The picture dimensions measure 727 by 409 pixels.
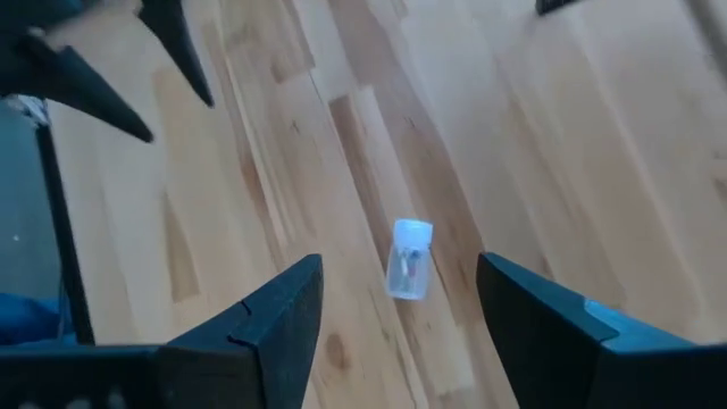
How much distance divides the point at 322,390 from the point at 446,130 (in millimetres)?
256

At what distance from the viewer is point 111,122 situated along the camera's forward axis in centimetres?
22.2

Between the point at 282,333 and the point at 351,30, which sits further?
the point at 351,30

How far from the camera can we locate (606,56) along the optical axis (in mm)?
302

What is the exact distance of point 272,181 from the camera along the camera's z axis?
353mm

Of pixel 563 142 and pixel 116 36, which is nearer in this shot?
pixel 563 142

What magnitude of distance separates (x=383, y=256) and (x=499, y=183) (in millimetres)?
117

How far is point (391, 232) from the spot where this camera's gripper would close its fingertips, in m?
0.216

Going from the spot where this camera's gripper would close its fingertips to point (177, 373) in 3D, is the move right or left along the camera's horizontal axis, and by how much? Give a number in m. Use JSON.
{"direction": "left", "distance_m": 0.030}

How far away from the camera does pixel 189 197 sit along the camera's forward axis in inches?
14.53

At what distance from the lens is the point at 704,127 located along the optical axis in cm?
28.3

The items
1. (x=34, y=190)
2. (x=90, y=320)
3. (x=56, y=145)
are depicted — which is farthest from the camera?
(x=34, y=190)

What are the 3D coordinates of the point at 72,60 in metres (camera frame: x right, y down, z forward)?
(-0.165, -0.080, 0.201)

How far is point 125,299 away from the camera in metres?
0.373

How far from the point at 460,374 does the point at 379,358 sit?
0.069 m

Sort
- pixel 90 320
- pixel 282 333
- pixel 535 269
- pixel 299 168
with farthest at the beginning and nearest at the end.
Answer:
pixel 90 320 → pixel 299 168 → pixel 535 269 → pixel 282 333

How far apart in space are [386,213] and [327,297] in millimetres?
93

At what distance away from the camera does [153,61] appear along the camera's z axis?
394mm

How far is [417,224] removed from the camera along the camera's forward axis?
0.300 meters

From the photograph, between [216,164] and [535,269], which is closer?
[535,269]

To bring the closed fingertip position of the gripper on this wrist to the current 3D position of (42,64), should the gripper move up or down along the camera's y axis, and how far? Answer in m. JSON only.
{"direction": "up", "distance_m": 0.091}

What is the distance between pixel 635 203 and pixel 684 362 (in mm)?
299

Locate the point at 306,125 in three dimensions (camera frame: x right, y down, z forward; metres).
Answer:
(-0.061, -0.076, 0.351)

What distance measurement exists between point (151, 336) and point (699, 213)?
0.495 m

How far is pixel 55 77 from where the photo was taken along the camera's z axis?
0.191 m

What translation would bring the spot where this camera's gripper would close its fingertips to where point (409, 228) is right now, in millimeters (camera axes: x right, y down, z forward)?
(21, 1, 188)

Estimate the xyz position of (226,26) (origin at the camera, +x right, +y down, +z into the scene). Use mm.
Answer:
(-149, -185, 379)
